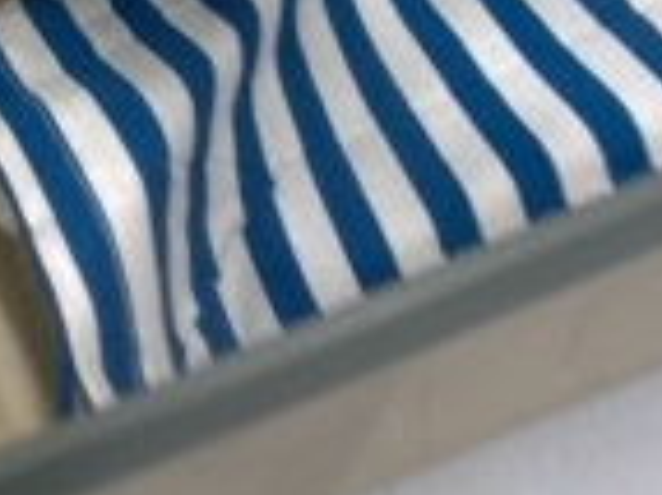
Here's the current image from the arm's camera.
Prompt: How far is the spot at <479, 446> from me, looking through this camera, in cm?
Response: The camera is 20.9 cm from the spot at <479, 446>.

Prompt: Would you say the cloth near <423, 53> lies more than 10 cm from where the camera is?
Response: Yes

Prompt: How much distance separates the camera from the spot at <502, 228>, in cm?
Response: About 21.1 cm from the camera.

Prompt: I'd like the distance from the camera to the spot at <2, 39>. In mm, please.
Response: Looks like 225 mm.

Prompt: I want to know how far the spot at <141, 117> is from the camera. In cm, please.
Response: That's 20.3 cm.

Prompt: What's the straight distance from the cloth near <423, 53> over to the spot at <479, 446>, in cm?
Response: 9.6 cm or so.

